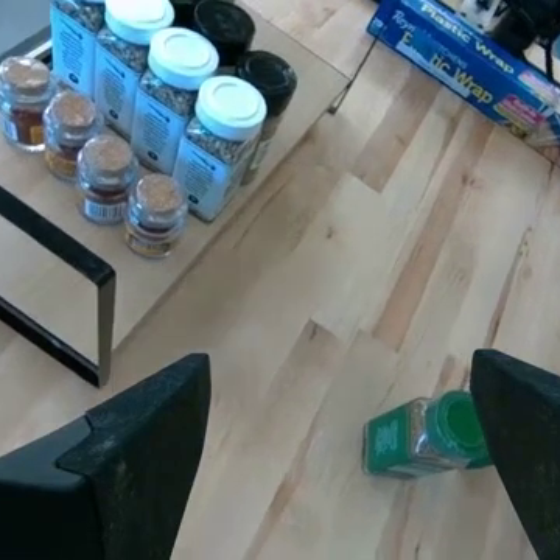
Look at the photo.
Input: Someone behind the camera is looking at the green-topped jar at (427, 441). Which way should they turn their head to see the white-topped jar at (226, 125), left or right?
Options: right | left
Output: left
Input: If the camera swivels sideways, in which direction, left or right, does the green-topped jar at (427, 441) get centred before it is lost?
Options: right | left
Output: right
